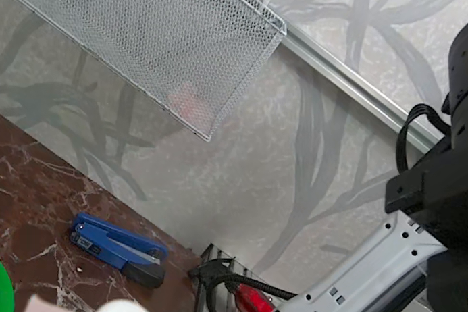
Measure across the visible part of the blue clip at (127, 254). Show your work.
Actual size ≈ 14.8 cm
Edges: (69, 230), (163, 269)
Size in the image = √((163 − 69)² + (269 − 230)²) = 102 px
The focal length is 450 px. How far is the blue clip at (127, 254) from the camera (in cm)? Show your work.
Distance = focal length × actual size ÷ size in the image = 450 × 14.8 ÷ 102 = 65.3 cm
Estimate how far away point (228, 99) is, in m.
0.69
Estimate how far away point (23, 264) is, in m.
0.56
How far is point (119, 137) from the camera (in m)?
0.81
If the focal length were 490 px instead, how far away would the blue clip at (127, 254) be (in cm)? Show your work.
Distance = focal length × actual size ÷ size in the image = 490 × 14.8 ÷ 102 = 71.1 cm
